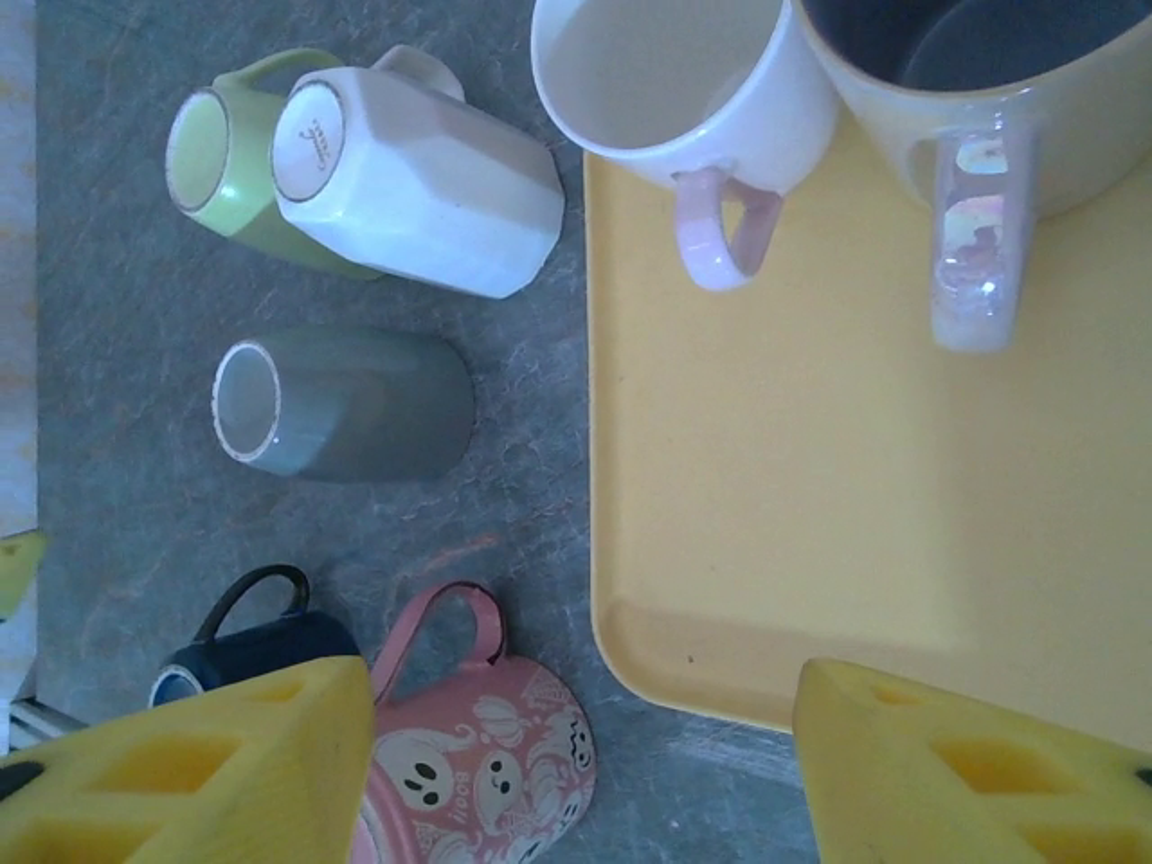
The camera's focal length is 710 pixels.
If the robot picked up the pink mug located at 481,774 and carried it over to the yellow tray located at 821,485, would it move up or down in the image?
up
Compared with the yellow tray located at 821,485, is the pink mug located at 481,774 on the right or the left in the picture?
left
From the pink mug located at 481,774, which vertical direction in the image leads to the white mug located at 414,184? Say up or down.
up
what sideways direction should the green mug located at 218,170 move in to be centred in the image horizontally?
right
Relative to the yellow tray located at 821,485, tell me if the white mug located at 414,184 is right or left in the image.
left
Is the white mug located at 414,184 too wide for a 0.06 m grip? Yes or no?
yes
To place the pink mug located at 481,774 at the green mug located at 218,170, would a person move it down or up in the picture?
up
